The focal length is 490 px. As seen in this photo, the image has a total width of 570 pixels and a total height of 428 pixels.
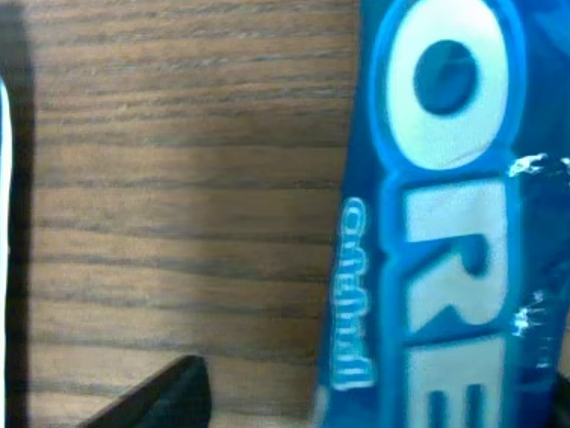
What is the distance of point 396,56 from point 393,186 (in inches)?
0.74

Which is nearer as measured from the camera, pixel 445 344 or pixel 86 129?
pixel 445 344

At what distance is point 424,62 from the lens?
68mm

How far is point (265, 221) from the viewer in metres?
0.119

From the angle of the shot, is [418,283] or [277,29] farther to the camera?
[277,29]

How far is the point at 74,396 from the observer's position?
0.431 ft

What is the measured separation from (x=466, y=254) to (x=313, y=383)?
6.2 cm

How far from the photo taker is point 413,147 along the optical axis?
0.068 meters

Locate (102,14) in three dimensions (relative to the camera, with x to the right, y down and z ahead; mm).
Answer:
(-45, -50, 130)

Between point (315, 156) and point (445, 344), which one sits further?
point (315, 156)

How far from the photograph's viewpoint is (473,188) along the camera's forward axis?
0.067 meters

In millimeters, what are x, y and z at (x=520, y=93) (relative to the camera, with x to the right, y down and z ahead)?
(33, -17, 65)

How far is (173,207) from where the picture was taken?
0.125m

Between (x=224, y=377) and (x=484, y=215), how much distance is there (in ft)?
0.261

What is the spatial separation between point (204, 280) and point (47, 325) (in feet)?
0.141

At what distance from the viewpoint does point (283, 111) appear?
11.8 cm

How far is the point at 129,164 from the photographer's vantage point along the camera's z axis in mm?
128

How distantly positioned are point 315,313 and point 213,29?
0.073m

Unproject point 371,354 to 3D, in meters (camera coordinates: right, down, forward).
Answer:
(0.013, 0.021, 0.071)

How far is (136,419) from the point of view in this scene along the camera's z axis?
7.1cm

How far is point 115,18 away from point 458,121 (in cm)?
9.7
